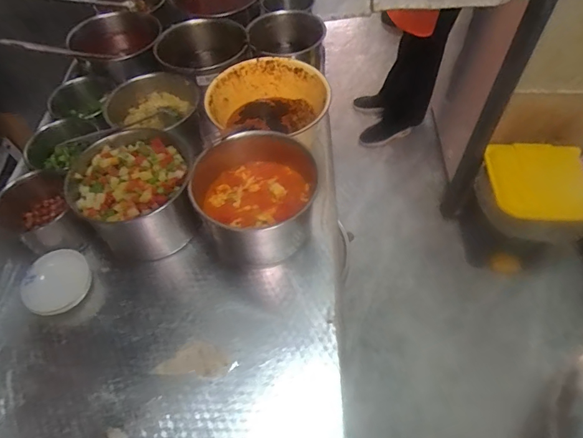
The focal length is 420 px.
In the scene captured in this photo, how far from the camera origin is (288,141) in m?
0.61

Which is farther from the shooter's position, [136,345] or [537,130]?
[537,130]

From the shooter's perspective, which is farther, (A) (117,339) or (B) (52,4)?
(B) (52,4)

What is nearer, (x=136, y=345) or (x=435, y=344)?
(x=136, y=345)

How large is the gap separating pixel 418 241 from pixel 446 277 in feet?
0.50

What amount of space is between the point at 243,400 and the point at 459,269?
107.3 cm

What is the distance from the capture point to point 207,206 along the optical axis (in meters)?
0.60

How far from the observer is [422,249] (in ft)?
4.64

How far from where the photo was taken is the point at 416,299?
1.33m

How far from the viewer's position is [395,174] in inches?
62.35

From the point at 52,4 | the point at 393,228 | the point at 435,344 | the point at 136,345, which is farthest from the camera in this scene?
the point at 393,228

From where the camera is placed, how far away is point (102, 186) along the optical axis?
0.56m

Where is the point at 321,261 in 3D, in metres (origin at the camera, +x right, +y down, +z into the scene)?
(0.042, 0.059, 0.586)

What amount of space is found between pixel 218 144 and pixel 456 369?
102.5 centimetres

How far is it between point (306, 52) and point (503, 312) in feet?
3.39

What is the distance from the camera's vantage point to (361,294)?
1336 mm

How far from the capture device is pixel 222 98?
27.50 inches

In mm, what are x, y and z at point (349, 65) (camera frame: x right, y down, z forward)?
(256, -682, 1853)

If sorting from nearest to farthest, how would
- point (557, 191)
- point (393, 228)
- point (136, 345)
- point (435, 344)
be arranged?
point (136, 345), point (557, 191), point (435, 344), point (393, 228)

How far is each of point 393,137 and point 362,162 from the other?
161 millimetres

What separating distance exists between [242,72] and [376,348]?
0.92 metres

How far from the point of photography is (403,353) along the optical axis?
126.3 cm

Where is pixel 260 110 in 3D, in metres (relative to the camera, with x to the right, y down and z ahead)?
(-0.054, -0.190, 0.733)
